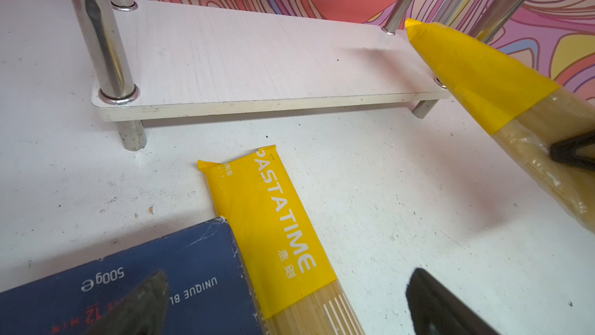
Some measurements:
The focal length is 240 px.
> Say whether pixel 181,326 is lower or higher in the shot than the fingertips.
lower
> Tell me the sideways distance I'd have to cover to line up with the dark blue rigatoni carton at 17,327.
left 123mm
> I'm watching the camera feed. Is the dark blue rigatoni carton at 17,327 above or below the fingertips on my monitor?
below
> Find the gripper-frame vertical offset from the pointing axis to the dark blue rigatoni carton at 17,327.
down 31mm
